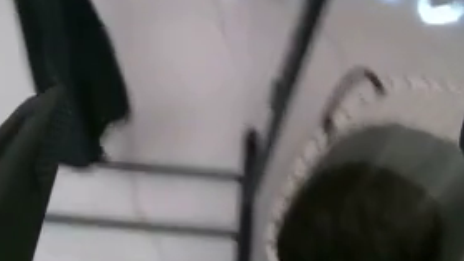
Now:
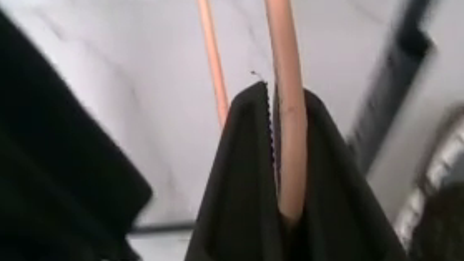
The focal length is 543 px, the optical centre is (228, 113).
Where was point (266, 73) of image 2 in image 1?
[227, 62]
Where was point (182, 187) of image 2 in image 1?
[137, 136]
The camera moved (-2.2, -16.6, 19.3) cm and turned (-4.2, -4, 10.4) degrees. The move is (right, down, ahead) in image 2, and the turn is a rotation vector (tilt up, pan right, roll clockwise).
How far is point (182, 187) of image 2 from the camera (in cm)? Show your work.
Same point in image 1: (137, 136)
Lens distortion: small
Without the rotation = (137, 136) rotated by (4.2, 4, -10.4) degrees = (177, 109)
Disparity in y = 109 - 187 = -78 px
Pixels from centre = 109 - 113 = -4 px
Depth = (focal length · move down - pixels from centre · move ahead) / disparity = (543 · (-16.6) - (-4) · 19.3) / (-78) = (-9013.8 - (-77.2)) / (-78) = -8936.6 / (-78) = 114.6 cm
